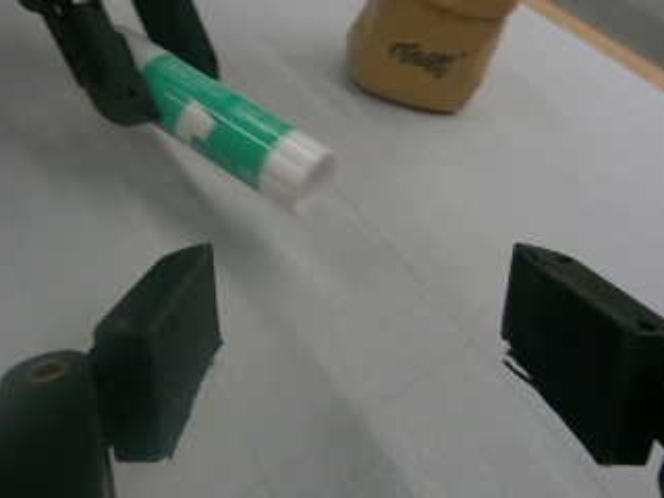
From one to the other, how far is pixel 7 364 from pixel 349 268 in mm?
123

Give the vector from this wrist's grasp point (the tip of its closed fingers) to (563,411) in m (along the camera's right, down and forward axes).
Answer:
(0.036, 0.023, -0.030)

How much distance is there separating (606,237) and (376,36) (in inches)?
6.26

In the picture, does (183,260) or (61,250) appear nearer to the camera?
(183,260)

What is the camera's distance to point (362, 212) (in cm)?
20.8

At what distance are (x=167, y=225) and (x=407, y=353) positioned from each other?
10.8 centimetres

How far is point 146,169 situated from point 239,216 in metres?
0.049

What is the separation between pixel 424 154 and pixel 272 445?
16.7cm

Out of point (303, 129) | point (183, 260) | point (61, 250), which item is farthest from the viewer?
point (303, 129)

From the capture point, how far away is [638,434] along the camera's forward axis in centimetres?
7.1

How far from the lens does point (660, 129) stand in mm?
310

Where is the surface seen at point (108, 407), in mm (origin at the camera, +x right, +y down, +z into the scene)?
(-34, 24, 67)

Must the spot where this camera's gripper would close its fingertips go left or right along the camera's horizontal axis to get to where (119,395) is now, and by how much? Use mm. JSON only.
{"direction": "left", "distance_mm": 38}

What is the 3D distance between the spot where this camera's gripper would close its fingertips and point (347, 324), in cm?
6.1

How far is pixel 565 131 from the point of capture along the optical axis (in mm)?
285

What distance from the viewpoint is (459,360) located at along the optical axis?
17.1 centimetres

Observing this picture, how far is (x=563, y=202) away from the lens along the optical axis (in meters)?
0.242

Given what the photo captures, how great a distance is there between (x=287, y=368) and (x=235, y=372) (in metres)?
0.018

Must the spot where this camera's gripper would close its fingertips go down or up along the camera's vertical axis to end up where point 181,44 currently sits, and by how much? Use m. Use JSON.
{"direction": "up", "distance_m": 0.081}

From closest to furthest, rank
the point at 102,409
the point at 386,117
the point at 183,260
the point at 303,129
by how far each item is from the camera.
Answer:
the point at 102,409, the point at 183,260, the point at 303,129, the point at 386,117

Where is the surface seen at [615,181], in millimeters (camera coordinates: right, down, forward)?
(163, -39, 262)

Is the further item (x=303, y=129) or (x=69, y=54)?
(x=303, y=129)

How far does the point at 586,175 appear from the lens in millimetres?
261

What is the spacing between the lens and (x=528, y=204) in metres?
0.234

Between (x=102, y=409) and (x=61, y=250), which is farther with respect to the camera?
(x=61, y=250)

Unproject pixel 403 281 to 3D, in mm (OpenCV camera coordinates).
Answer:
(30, 13, 188)

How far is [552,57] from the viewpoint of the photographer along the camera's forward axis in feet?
1.149
